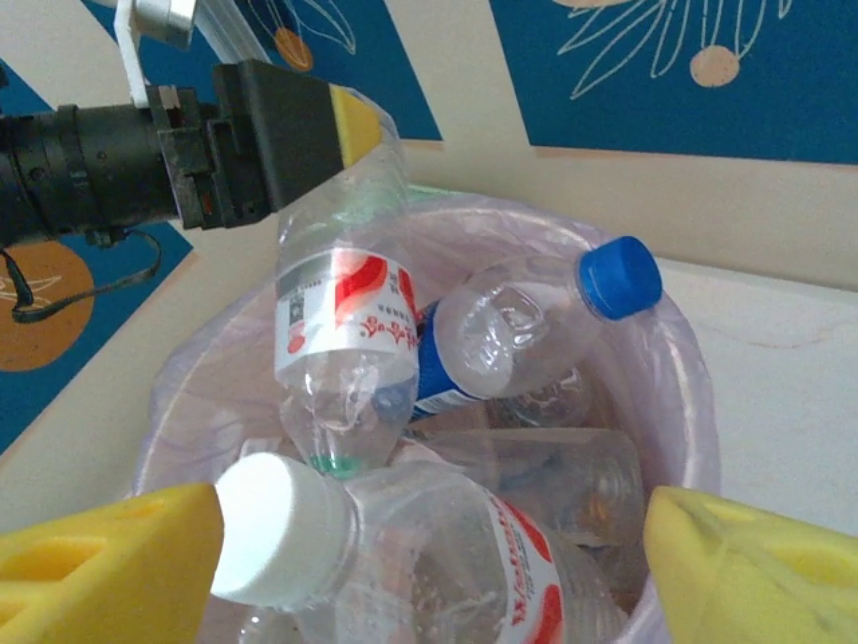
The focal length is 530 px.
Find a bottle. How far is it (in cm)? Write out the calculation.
Position in the image: (511, 329)
Edge pixels: (515, 258), (544, 385)
Apparent span = √((544 - 515)² + (385 - 258)²) = 130 px
Real span ≈ 5.8 cm
Distance = focal length · real span / apparent span = 530 · 5.8 / 130 = 23.6 cm
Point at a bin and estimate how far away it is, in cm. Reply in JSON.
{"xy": [216, 389], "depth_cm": 30.5}
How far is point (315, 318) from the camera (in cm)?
23.0
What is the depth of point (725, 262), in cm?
56.7
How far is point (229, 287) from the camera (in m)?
0.807
